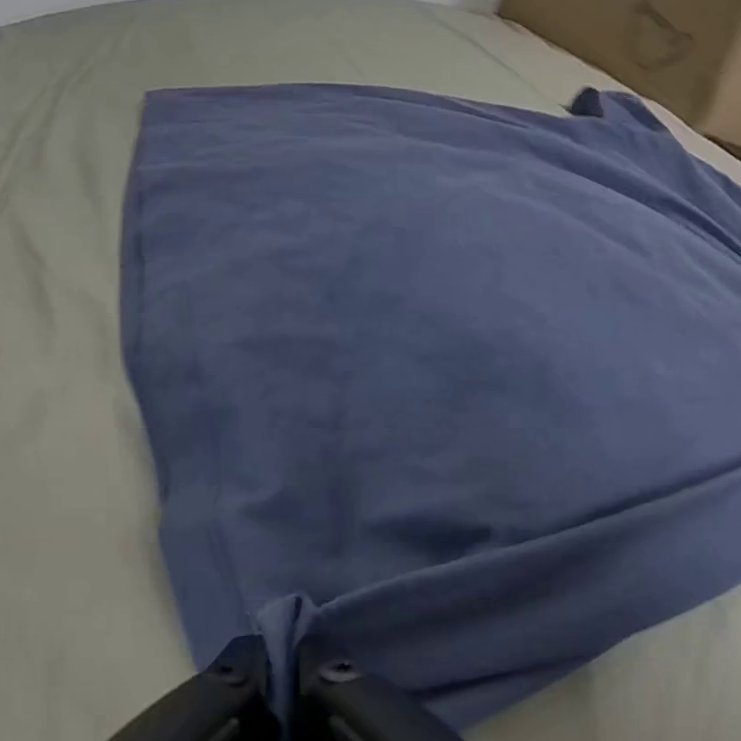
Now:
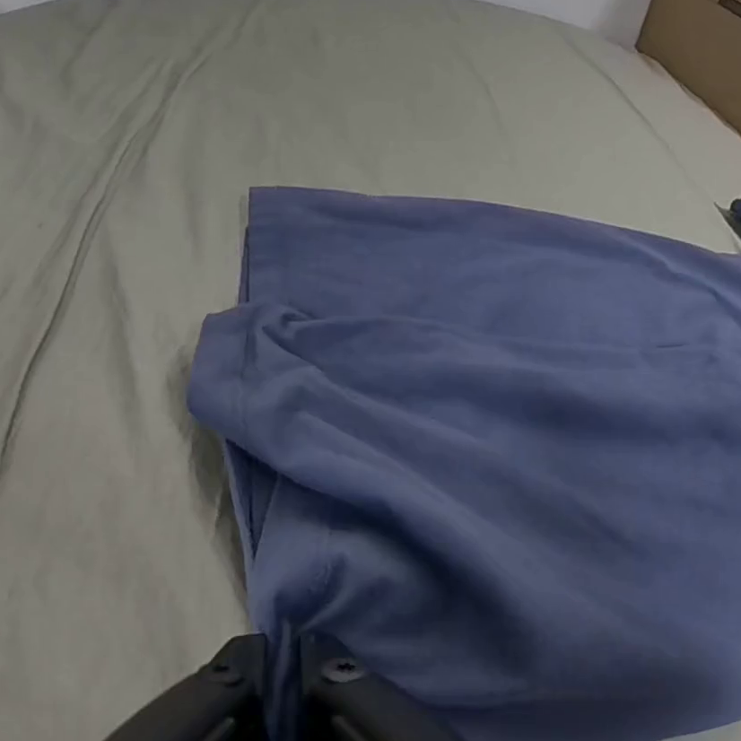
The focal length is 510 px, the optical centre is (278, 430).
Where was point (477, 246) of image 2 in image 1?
[353, 168]
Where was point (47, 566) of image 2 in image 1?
out of view
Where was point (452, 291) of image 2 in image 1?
[334, 201]
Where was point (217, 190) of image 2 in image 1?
[109, 161]
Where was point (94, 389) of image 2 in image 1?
[12, 325]
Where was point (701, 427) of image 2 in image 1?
[595, 274]
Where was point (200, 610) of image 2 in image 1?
[134, 486]
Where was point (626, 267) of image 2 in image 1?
[497, 170]
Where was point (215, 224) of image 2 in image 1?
[110, 185]
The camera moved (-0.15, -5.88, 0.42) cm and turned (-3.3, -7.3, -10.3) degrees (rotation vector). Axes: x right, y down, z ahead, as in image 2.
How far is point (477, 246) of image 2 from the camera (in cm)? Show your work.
Same point in image 1: (353, 168)
Lens distortion: too large to triangulate
Depth ≈ 25.9 cm
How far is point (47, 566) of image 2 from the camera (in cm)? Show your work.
Same point in image 1: out of view, so can't triangulate
Depth ≈ 16.9 cm
